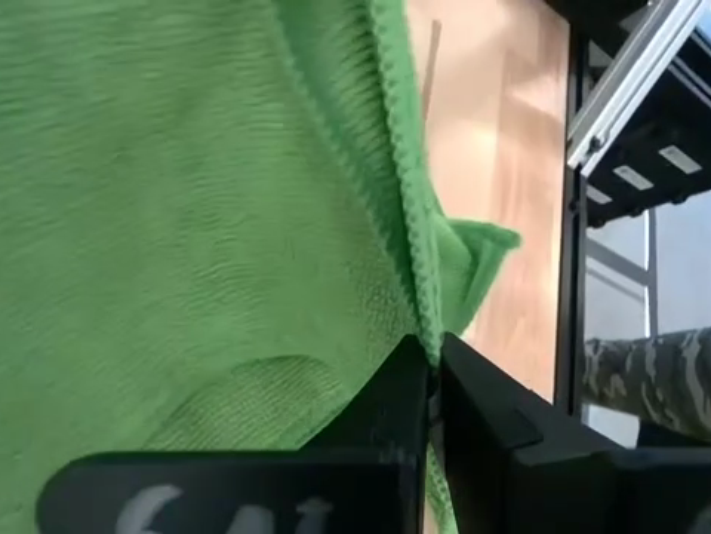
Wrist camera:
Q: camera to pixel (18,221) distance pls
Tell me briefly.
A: Estimated at 11.5cm.
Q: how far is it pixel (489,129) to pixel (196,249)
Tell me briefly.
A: Around 17.3cm, point to point.
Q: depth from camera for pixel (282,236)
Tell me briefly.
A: 13.3cm.
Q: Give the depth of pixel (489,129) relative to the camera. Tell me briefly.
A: 24.6cm or so.
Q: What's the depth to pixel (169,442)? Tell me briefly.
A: Pixel (169,442) sits about 13.5cm away.
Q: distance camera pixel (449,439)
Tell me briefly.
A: I'd say 8.6cm.
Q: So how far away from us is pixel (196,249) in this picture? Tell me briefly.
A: 13.3cm, roughly.
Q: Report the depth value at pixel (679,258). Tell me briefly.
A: 186.3cm or so.
